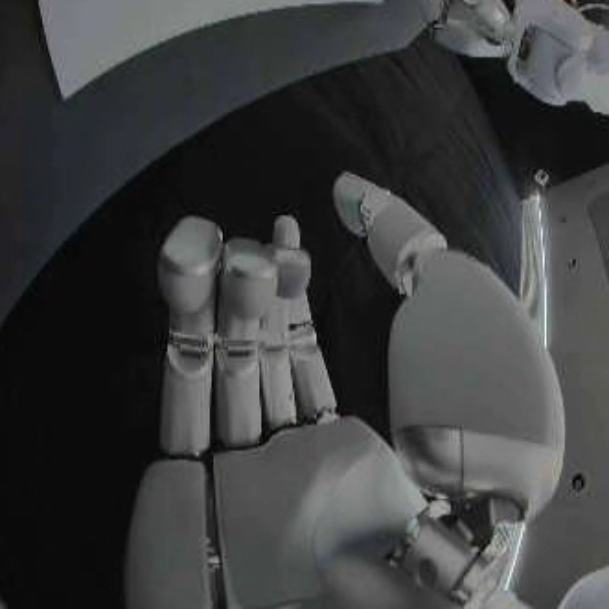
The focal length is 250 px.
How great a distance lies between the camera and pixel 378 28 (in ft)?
1.110

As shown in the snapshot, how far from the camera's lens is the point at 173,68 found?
0.149 metres

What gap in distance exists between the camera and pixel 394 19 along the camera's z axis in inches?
13.34

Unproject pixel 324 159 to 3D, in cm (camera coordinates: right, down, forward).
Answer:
(6.0, -37.8, 74.6)

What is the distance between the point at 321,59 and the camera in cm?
32.9

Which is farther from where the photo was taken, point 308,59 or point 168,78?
point 308,59

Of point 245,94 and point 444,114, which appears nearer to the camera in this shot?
point 245,94

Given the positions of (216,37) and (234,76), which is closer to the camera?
(216,37)

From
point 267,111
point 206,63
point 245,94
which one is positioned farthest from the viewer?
point 267,111

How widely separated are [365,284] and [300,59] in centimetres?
55.1

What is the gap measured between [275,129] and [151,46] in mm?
624

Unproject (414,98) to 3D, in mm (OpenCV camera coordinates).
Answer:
(636, -984, 1164)

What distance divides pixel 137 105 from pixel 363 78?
1.133 metres

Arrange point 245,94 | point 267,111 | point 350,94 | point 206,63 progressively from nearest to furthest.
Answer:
point 206,63 < point 245,94 < point 267,111 < point 350,94

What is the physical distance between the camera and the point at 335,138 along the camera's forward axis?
78.4 cm

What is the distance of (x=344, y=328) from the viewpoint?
686 millimetres

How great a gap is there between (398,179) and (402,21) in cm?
60.1

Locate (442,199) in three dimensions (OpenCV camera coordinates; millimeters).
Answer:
(712, -434, 1103)

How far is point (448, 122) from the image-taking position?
1.375m

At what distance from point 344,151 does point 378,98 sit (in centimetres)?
42.4

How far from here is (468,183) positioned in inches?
53.24

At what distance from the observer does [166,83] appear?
15.7 cm

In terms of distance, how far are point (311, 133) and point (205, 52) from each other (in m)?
0.653
